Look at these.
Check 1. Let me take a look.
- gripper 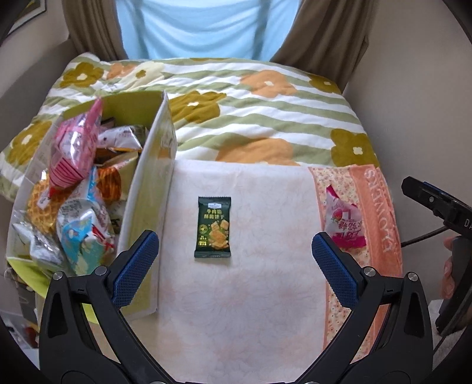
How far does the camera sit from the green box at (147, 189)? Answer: Estimated at 18.5 cm.
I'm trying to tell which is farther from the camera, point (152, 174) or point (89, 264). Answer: That's point (152, 174).
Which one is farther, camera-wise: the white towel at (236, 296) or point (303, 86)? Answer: I think point (303, 86).
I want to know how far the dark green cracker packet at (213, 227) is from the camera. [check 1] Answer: That's 25.6 cm.
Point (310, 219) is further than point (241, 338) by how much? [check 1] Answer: 10.4 cm.
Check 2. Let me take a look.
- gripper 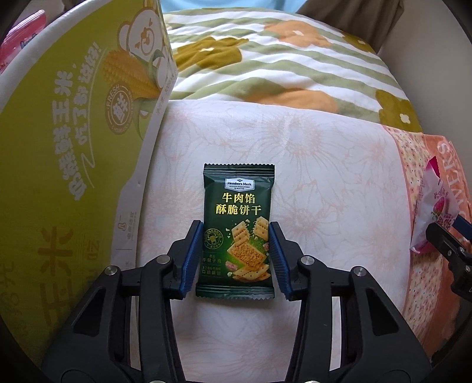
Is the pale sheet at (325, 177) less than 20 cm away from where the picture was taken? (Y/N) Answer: Y
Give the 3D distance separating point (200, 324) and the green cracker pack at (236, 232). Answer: approx 7.3 cm
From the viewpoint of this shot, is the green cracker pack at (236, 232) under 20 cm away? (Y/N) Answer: Y
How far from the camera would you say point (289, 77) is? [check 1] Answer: 86.9 cm or so.
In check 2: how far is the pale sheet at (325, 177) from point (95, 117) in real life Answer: Approximately 15.7 cm.
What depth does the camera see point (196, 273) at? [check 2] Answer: Roughly 10.6 cm from the viewpoint.
